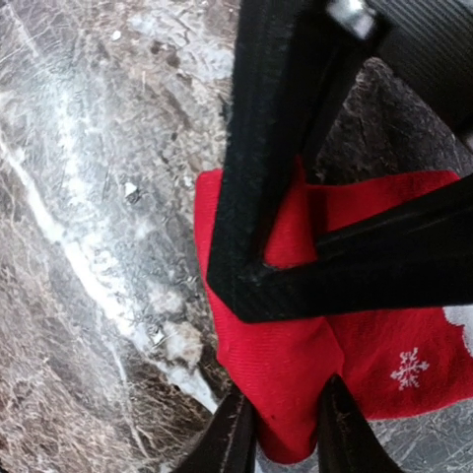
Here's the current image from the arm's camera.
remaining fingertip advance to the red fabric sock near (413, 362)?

The red fabric sock near (413, 362) is 1.0 centimeters ahead.

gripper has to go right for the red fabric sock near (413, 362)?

yes

